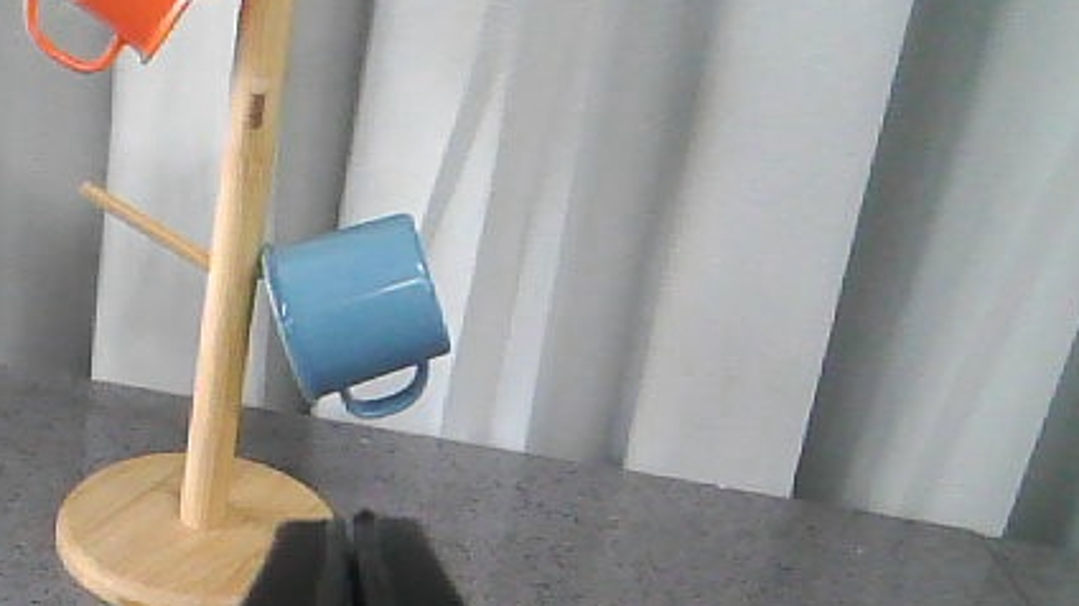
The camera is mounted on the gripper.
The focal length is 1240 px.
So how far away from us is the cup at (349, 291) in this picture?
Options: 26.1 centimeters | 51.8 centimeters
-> 51.8 centimeters
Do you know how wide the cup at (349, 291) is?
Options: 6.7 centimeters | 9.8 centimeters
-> 6.7 centimeters
